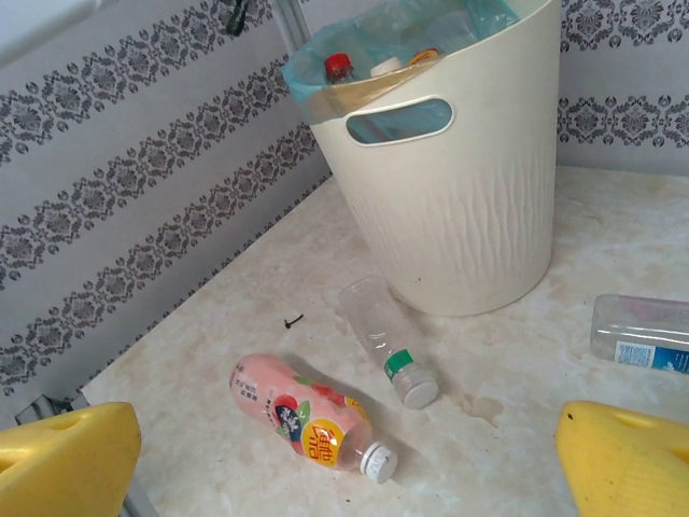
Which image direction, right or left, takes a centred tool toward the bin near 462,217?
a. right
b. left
a.

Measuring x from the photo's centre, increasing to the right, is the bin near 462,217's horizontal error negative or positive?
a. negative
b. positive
b.

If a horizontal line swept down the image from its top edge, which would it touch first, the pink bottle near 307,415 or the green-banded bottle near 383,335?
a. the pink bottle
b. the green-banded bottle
b.

